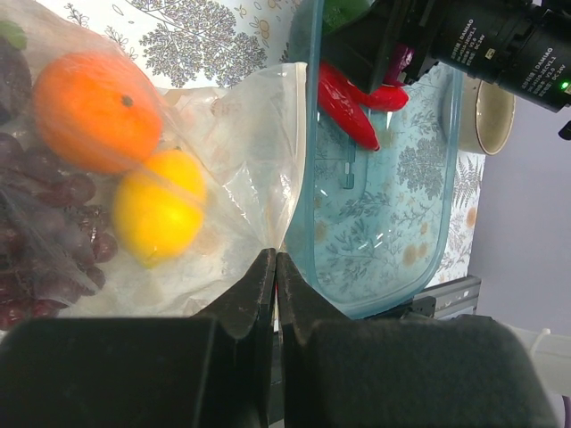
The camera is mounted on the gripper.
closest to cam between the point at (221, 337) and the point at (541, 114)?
the point at (221, 337)
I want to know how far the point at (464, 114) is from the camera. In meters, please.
0.519 metres
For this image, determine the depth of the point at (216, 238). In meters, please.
0.333 metres
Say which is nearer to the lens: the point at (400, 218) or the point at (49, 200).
the point at (49, 200)
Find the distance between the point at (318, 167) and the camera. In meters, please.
0.407 metres
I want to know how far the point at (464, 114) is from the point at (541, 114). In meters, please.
0.248 metres
